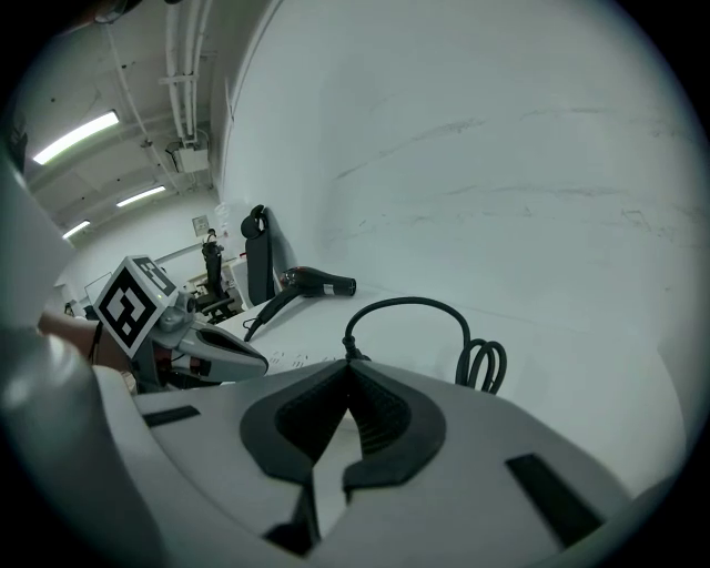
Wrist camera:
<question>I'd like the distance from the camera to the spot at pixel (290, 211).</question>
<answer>68.4 centimetres.</answer>
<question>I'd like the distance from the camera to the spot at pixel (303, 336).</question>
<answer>31.0 centimetres.</answer>
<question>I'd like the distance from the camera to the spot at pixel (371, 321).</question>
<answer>32.0 centimetres.</answer>
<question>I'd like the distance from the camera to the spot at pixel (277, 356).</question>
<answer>22.9 centimetres.</answer>
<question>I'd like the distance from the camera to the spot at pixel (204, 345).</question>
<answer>14.1 centimetres.</answer>
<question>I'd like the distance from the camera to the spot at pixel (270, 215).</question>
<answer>89.4 centimetres.</answer>
